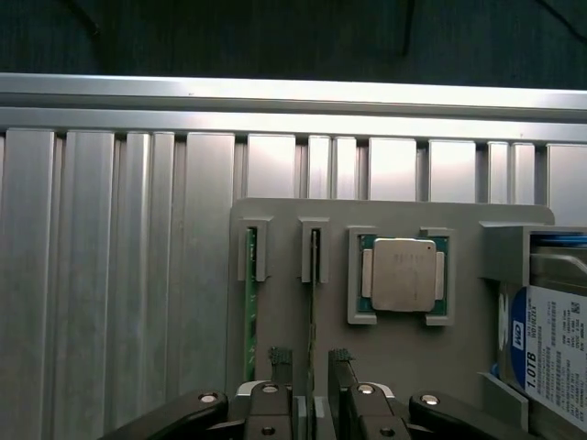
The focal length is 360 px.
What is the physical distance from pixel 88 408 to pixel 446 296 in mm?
236

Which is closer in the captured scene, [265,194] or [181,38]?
[265,194]

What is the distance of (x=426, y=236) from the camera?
218mm

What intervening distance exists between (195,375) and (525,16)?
1.418 metres

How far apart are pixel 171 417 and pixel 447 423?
0.070 metres

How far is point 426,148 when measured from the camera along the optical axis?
0.795ft

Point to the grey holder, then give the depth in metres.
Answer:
[276, 214], 0.229 metres

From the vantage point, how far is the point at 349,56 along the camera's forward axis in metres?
1.093

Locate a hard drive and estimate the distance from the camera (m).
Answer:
[561,344], 0.169 m

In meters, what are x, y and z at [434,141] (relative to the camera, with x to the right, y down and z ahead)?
(0.094, -0.055, 0.239)

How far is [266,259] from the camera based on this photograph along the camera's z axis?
0.697ft

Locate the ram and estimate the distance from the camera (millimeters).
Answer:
(312, 293), 204 millimeters

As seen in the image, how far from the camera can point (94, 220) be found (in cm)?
23.4

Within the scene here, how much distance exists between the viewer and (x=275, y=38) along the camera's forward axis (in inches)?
42.81

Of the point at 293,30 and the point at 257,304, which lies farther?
the point at 293,30

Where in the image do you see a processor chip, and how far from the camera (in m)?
(403, 276), 0.213 m

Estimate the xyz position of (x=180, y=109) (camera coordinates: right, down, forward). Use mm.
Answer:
(-75, -77, 240)

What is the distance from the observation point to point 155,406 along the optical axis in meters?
0.230

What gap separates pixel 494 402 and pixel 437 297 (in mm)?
71

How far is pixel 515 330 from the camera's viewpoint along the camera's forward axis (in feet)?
0.664

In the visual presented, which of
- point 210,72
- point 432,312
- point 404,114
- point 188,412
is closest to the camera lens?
point 188,412

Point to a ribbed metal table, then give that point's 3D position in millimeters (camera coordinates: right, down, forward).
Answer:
(111, 276), at (-118, 34, 234)
